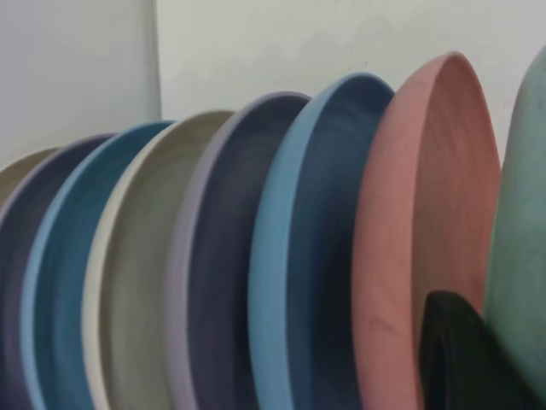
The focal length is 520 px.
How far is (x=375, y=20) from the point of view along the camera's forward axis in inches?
14.37

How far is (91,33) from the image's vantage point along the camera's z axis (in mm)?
454

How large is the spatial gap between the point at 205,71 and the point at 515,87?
0.774ft

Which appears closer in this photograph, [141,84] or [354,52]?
[354,52]

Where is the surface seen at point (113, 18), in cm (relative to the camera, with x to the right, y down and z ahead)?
(-14.5, -16.9, 46.3)

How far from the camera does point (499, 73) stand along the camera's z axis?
1.068 feet

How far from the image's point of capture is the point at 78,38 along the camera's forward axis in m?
0.447

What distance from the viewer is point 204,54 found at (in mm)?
433

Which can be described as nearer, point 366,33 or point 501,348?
point 501,348

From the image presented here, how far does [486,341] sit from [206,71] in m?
0.371

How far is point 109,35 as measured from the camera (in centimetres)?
46.2

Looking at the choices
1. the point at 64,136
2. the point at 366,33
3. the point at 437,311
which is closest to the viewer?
the point at 437,311

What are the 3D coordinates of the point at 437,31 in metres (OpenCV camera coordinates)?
(0.103, -0.118, 0.344)

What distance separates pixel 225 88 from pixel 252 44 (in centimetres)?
4.0

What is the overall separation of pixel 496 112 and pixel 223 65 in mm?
211

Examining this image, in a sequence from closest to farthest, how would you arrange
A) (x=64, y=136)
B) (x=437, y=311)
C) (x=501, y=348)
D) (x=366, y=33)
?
(x=501, y=348) < (x=437, y=311) < (x=366, y=33) < (x=64, y=136)

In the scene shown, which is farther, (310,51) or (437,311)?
(310,51)

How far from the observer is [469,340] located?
0.334 feet

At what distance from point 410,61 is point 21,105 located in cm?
29.2

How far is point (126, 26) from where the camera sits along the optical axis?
1.530 feet

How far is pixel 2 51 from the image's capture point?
395 millimetres

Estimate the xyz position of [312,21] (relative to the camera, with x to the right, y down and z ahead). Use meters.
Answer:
(0.025, -0.140, 0.388)

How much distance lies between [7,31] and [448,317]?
40.8cm
